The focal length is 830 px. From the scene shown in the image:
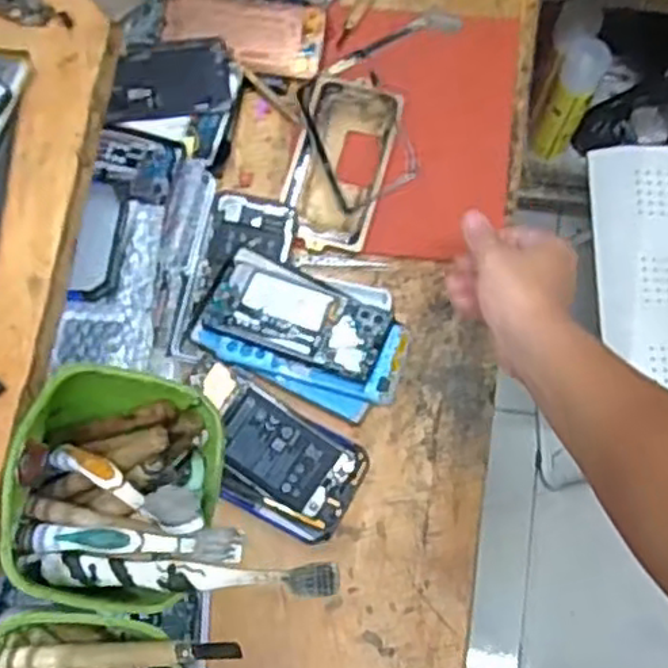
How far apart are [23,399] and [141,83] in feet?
1.637

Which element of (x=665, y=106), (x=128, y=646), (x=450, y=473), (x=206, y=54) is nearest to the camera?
(x=128, y=646)

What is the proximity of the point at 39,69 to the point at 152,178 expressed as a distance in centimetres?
36.9

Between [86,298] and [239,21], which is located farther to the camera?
[239,21]

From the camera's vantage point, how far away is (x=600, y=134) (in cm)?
135.1

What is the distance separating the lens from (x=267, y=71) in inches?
32.05

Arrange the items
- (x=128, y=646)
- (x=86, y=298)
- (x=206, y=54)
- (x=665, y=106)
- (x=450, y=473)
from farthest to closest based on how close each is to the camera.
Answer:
(x=665, y=106) > (x=206, y=54) > (x=450, y=473) > (x=86, y=298) > (x=128, y=646)

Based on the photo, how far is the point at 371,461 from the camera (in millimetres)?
717

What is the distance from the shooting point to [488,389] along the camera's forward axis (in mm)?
734

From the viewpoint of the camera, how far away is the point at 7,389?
33.8 cm

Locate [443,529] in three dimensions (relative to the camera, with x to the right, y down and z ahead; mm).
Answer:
(94, 167, 696)

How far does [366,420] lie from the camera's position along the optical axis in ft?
2.389

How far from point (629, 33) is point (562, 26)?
253 millimetres

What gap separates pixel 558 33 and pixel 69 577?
1.111m

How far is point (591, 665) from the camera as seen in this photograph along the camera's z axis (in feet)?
4.090

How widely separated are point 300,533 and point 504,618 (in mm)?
766

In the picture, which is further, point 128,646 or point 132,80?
point 132,80

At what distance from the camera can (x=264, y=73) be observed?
2.671 ft

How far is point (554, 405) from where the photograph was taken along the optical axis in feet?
1.670

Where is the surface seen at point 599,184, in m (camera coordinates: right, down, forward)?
(0.342, -0.187, 1.096)

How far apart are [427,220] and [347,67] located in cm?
16.0

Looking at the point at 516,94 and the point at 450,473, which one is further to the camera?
the point at 516,94

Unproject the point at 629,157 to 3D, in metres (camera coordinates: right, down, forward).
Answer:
(0.377, -0.220, 1.093)
